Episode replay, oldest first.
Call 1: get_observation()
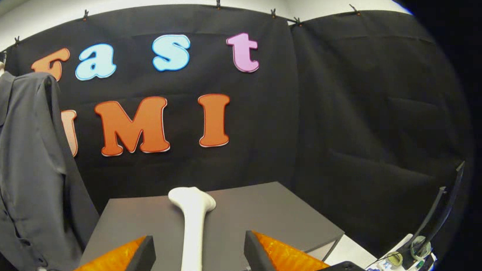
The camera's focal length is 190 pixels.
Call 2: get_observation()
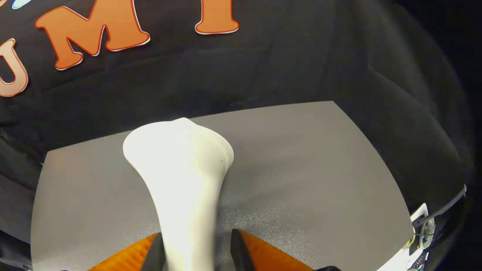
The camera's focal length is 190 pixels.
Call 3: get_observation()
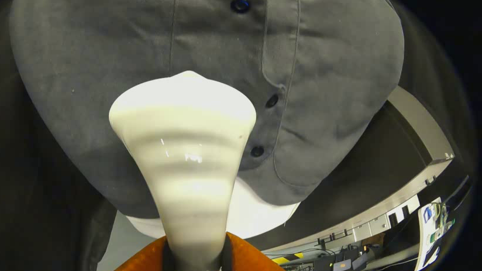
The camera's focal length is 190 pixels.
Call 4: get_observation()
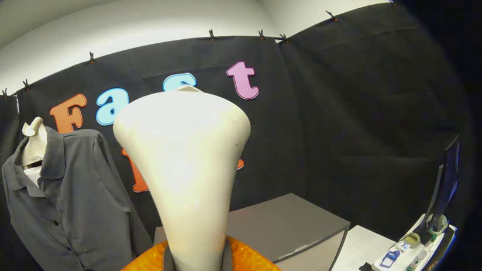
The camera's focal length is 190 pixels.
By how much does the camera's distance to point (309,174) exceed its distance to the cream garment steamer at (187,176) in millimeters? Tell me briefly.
Looks like 1227 millimeters.
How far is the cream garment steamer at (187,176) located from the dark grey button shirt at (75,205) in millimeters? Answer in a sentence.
I get 431 millimeters.
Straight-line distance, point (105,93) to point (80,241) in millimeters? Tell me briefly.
Just about 937 millimeters.
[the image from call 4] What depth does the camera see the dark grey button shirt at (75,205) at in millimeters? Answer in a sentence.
I'd say 286 millimeters.
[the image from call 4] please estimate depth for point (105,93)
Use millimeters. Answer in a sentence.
The depth is 861 millimeters.
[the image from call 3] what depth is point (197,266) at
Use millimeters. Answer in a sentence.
Its depth is about 88 millimeters.
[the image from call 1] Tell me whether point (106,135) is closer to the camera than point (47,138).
No
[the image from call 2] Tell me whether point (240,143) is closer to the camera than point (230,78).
Yes
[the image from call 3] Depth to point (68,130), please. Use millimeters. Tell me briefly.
Close to 132 millimeters.
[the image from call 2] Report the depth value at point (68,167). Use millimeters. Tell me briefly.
Estimated at 183 millimeters.
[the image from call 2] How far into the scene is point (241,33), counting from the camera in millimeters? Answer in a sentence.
The depth is 643 millimeters.
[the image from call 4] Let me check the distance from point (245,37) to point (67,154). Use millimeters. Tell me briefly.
About 1360 millimeters.
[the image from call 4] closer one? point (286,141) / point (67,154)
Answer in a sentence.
It looks like point (67,154) is nearer.
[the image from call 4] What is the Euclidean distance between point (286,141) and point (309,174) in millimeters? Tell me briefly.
Straight line: 359 millimeters.
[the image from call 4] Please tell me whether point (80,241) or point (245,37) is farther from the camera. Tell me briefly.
Point (245,37), I'd say.
